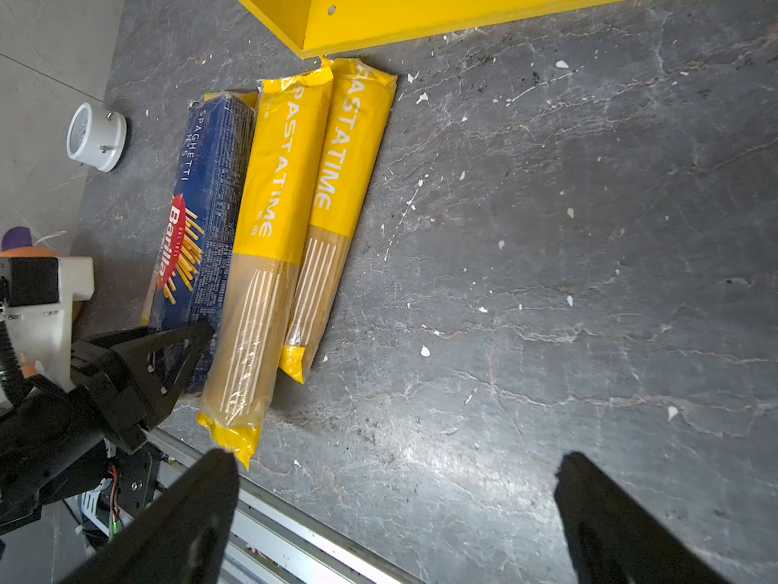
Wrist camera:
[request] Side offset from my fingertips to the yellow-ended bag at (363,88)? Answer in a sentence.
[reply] The lateral move that lines the hand up with the yellow-ended bag at (363,88) is 2.6 cm to the left.
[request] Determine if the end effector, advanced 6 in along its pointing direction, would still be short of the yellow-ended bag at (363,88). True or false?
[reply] True.
